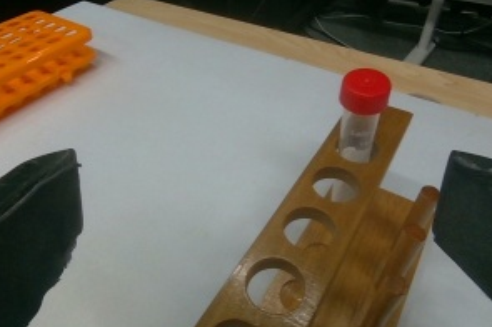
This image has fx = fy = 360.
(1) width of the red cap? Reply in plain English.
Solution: Probably around 1.9 cm.
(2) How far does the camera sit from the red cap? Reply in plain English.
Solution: Depth: 15.5 cm.
